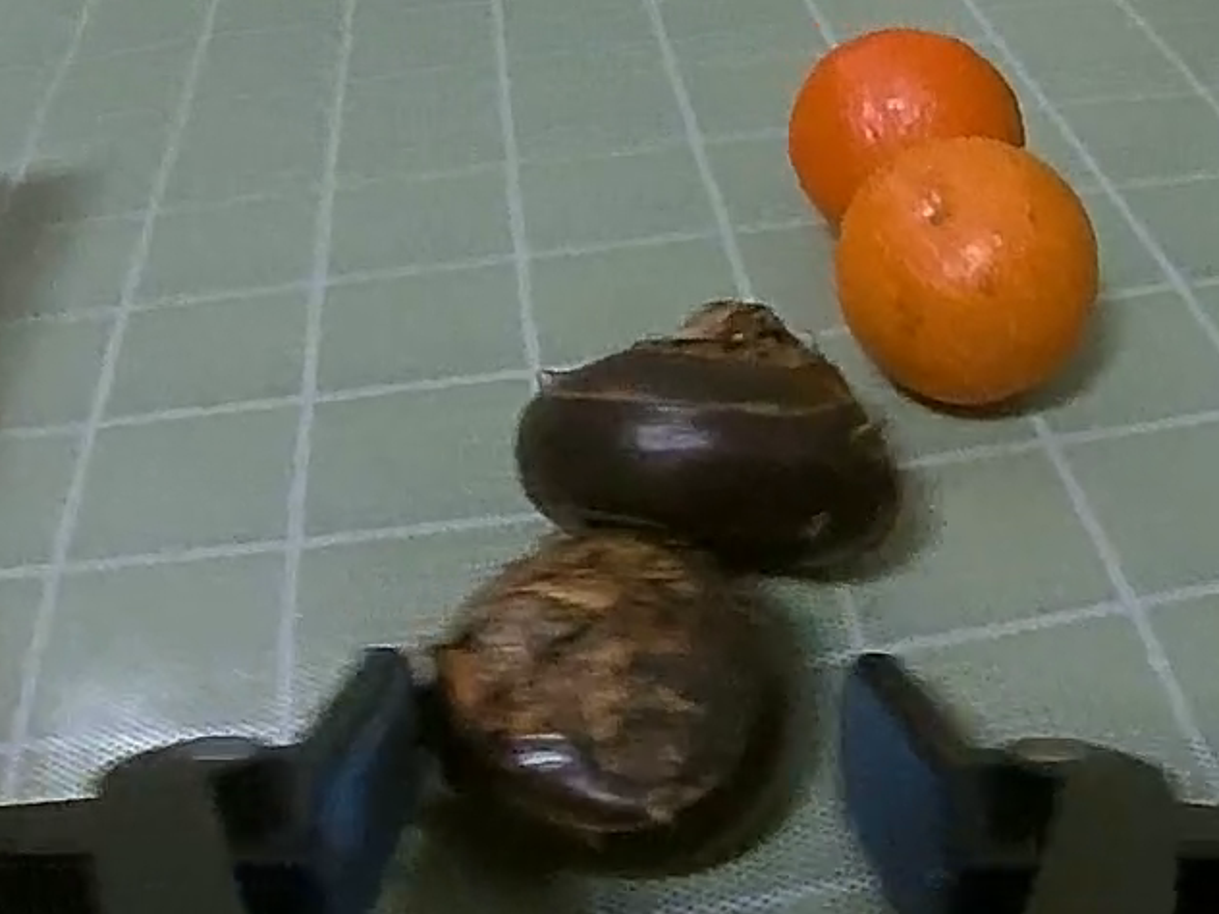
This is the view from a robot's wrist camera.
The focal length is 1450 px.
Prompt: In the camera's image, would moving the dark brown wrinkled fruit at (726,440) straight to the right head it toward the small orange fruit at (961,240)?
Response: Yes

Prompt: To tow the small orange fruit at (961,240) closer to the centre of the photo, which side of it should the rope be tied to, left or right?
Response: Left

